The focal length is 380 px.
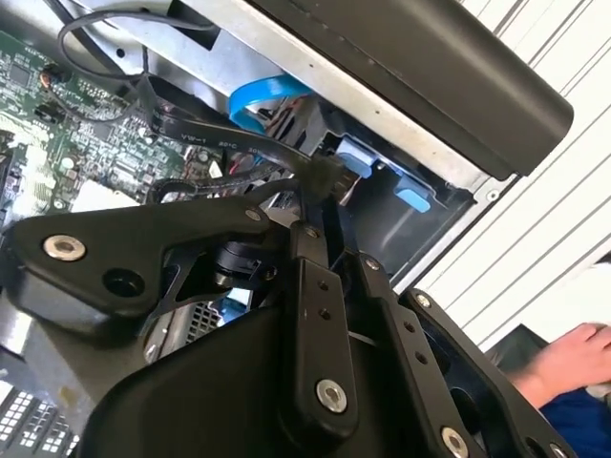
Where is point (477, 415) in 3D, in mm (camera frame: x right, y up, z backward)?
(42, -46, -91)

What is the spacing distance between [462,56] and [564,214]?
30.6 centimetres

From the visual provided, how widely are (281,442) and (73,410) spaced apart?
0.116 ft

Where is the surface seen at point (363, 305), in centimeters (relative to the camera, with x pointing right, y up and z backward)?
(1.7, -2.2, -10.7)

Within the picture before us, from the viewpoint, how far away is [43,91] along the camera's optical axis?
0.878 feet

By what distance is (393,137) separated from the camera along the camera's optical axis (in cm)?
13.9

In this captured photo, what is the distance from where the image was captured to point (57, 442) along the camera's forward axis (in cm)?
34.9

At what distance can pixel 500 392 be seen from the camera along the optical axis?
0.297 feet

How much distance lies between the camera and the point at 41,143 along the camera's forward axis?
28.6 centimetres

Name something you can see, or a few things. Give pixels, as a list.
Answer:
- flat black wire (221, 134)

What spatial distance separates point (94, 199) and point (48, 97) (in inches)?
3.18

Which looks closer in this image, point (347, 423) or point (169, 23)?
point (347, 423)

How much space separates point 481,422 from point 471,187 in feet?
0.300

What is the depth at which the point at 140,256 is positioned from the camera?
7.6cm

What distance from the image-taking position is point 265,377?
0.237 feet

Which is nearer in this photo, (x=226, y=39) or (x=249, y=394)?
(x=249, y=394)

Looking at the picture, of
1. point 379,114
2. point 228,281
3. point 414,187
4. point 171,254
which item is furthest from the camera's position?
point 414,187

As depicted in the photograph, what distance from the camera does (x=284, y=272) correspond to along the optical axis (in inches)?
4.07
